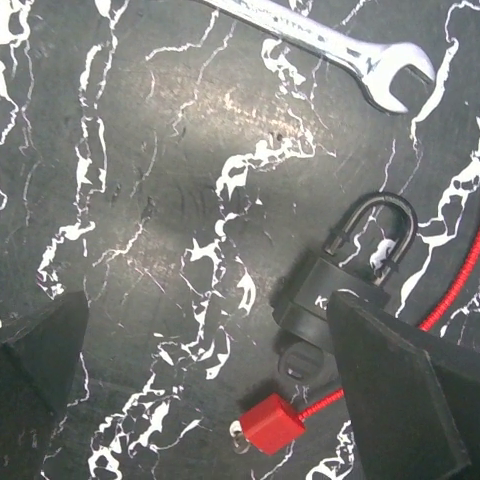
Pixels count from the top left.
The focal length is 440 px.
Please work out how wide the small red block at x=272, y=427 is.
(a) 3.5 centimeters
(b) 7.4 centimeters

(a)

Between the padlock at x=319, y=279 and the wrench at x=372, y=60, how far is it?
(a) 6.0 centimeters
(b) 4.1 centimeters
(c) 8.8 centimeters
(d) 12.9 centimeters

(d)

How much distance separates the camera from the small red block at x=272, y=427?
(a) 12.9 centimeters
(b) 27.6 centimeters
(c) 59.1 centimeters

(b)

